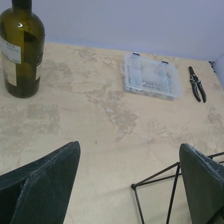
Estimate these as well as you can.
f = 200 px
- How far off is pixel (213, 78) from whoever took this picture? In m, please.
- 0.858 meters.
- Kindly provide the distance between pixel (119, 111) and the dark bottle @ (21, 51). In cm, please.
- 30.0 centimeters.
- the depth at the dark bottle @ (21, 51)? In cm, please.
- 38.7 centimeters.
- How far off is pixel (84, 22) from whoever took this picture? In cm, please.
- 61.4 centimeters.
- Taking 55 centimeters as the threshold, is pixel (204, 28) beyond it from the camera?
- Yes.
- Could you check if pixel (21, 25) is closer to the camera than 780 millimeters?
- Yes.
